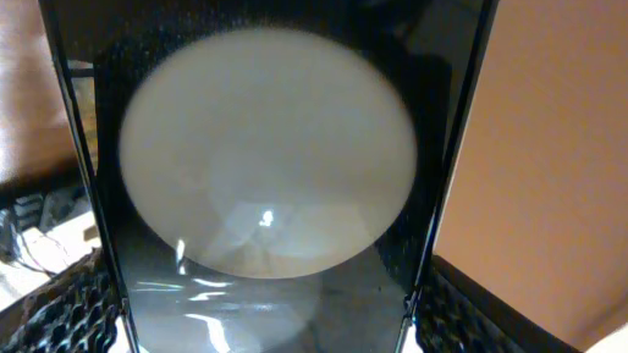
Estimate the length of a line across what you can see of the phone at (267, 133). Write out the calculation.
Actual size ≈ 7.1 cm
Endpoints: (73, 133), (462, 133)
Size in the image = 462 - 73 = 389 px
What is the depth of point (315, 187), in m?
0.077
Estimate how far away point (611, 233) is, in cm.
70.0
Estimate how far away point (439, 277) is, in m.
0.084
